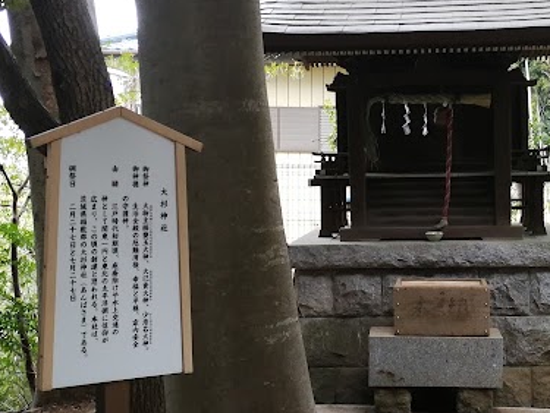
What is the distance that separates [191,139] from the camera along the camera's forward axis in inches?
116

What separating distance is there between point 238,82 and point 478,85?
4111mm

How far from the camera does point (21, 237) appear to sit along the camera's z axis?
871 centimetres

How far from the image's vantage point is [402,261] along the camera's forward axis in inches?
274

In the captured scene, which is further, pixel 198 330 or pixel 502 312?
pixel 502 312

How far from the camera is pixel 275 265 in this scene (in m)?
3.60

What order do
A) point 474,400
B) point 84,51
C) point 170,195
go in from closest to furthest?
1. point 170,195
2. point 84,51
3. point 474,400

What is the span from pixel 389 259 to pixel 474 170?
4.18 feet

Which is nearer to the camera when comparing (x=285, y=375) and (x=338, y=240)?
(x=285, y=375)

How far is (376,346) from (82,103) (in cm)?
276

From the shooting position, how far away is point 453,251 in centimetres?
690

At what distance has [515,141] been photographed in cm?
767

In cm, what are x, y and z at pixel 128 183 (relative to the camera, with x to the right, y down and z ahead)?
(-45, -7, 285)

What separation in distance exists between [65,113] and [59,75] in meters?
0.21

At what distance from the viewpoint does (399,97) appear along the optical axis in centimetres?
735

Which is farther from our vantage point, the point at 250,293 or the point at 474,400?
the point at 474,400

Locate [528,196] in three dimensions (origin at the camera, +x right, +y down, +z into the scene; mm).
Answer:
(2218, -85, 7495)

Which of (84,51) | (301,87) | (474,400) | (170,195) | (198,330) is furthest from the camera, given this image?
(301,87)

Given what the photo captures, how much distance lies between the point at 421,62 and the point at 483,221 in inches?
57.1

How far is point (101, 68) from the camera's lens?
16.7 ft

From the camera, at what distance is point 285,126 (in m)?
20.7

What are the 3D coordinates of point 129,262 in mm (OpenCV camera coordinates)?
(-443, 176, 2809)

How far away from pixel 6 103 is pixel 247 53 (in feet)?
6.20
